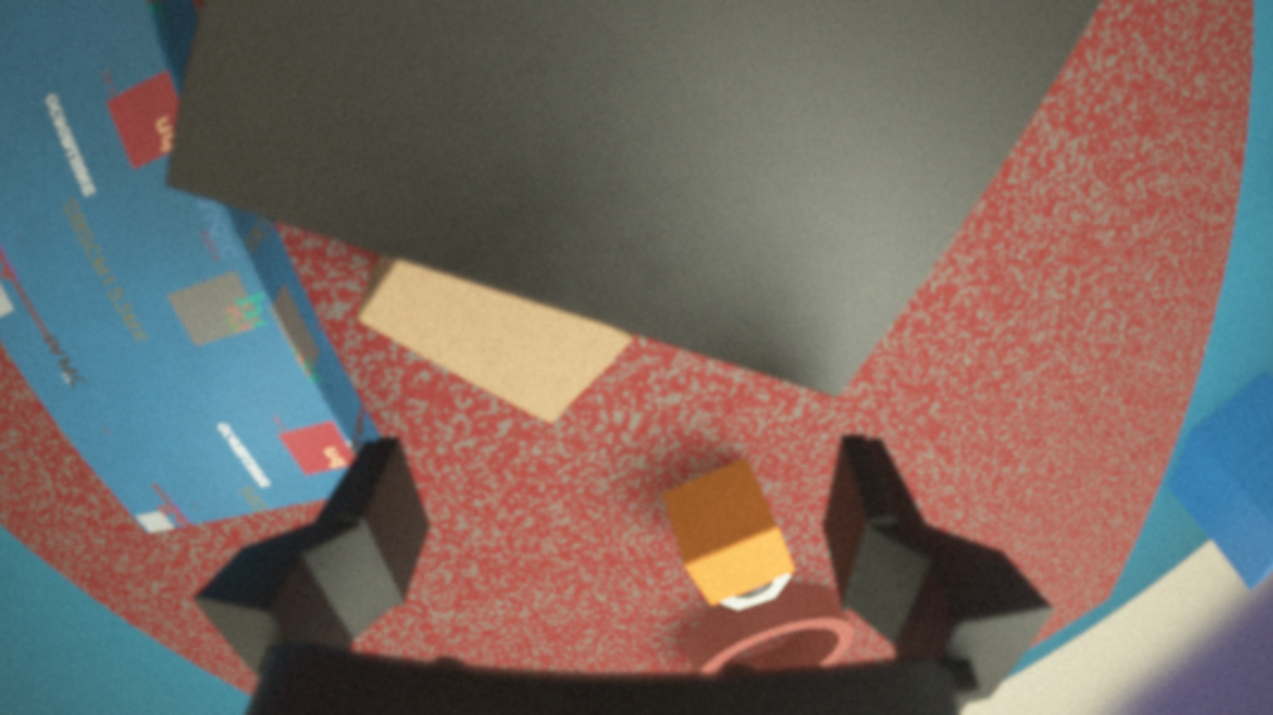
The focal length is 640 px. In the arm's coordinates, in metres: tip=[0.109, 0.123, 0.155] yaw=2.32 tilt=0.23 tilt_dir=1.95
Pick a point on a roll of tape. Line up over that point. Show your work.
Roll of tape: pixel (768, 620)
Spot straight below the gripper: (579, 311)
Error right in the image ≈ 0.075 m
Error up in the image ≈ -0.205 m
Image right, in the arm's axes = (cos(yaw), sin(yaw)) = (cos(2.32), sin(2.32)) = (-0.681, 0.732)
Image up, in the arm's axes = (-sin(yaw), cos(yaw)) = (-0.732, -0.681)
Move = error right × image right + error up × image up = 0.075 × (-0.681, 0.732) + (-0.205) × (-0.732, -0.681) = (0.099, 0.195) m
New position = tip + move = (0.109, 0.123) + (0.099, 0.195) = (0.208, 0.318) m
Length of the move = √(0.099² + 0.195²) = 0.219 m
Already lined up (within 0.02 m)? 0.219 ≥ 0.02, so no
